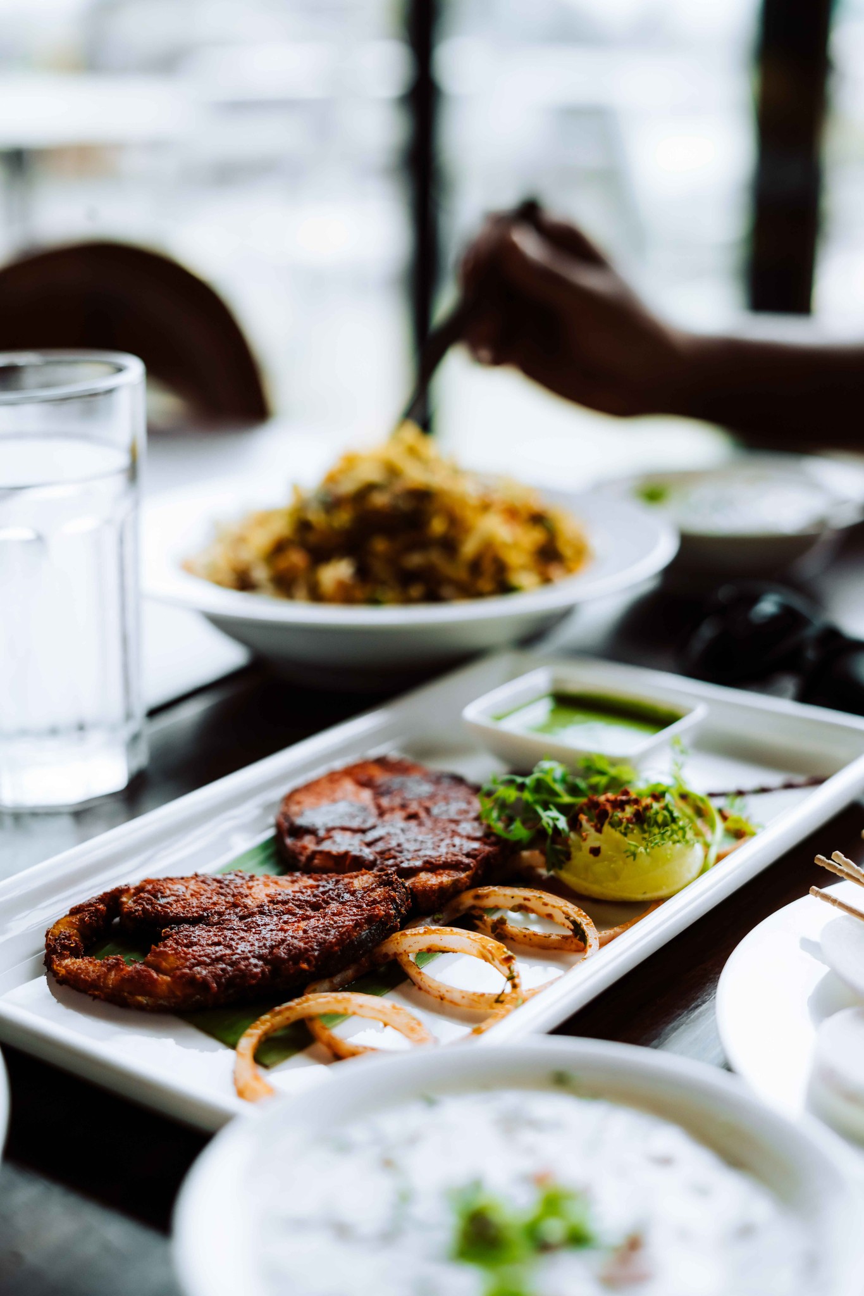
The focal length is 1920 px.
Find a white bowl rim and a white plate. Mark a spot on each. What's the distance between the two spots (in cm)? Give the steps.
White bowl rim: at (411, 614), depth ≈ 80.6 cm
White plate: at (393, 626), depth ≈ 80.2 cm
Offset across the image ≈ 0.9 cm
Depth offset = 80.6 − 80.2 = 0.4 cm
Straight-line distance = √(offset across the image² + depth offset²) = √(0.9² + 0.4²) = 1.0 cm
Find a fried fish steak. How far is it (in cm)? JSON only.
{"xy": [224, 937], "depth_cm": 62.3}
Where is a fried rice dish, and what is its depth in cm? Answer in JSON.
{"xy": [399, 533], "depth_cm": 90.2}
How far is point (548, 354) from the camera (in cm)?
125.1
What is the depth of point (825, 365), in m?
1.23
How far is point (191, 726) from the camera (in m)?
0.82
